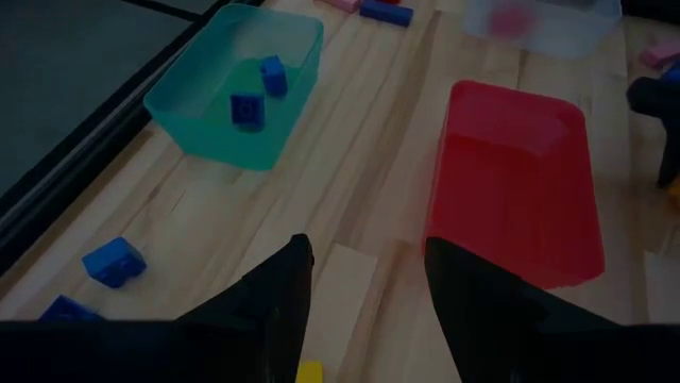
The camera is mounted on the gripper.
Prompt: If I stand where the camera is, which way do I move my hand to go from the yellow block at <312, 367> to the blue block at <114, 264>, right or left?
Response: left

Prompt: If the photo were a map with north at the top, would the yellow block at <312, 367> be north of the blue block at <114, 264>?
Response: no

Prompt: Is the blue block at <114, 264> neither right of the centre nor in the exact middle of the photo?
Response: yes

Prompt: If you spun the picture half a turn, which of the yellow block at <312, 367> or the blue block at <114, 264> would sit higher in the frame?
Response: the yellow block

